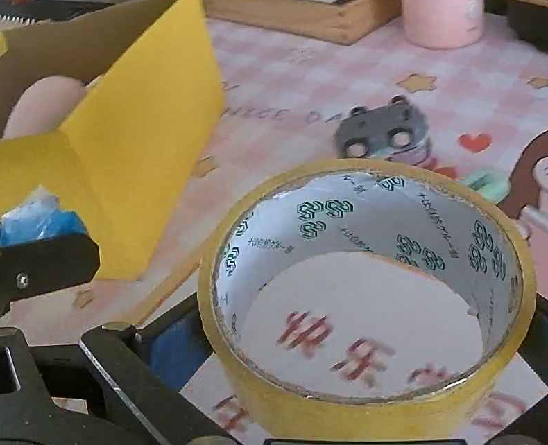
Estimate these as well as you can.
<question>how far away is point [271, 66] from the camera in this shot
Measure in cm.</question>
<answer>51.7</answer>
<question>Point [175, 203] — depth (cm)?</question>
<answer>38.5</answer>
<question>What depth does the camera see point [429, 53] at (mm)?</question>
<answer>475</answer>
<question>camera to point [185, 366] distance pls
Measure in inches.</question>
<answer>4.6</answer>
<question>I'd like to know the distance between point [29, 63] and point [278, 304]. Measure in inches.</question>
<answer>15.2</answer>
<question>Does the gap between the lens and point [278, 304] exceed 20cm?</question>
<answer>Yes</answer>
